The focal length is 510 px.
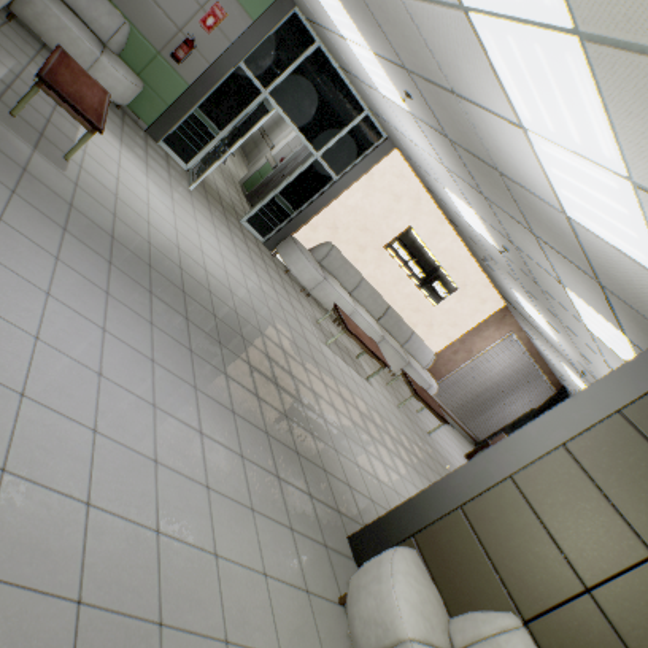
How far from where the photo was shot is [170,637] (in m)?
2.62

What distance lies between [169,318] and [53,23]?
495cm

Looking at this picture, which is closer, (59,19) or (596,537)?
(596,537)

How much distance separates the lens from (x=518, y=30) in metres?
2.78

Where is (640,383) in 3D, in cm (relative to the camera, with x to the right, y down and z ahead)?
(247, 45, 441)

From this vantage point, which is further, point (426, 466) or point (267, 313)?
point (426, 466)

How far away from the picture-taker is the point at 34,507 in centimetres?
236

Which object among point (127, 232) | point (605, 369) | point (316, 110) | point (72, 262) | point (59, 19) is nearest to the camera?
point (72, 262)

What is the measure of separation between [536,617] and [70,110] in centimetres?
595

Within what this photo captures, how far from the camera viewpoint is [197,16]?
768cm

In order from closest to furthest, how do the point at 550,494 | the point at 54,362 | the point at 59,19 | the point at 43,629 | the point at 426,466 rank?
the point at 43,629, the point at 54,362, the point at 550,494, the point at 59,19, the point at 426,466

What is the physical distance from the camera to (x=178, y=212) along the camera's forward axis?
7.18 meters

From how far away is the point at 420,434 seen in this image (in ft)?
37.4

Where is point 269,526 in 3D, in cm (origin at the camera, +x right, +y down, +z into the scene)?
(-46, 157, 406)

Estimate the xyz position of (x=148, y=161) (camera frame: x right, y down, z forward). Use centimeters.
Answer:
(-277, -256, 754)

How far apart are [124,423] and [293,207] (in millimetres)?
7737

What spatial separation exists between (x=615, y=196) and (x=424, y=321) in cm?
1018

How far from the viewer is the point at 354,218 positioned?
1090 cm

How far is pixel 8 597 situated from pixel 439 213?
1080 cm

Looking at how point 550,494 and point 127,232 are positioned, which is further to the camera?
point 127,232

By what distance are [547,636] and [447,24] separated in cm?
431

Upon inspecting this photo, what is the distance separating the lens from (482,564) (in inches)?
173

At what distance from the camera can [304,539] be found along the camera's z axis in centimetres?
440
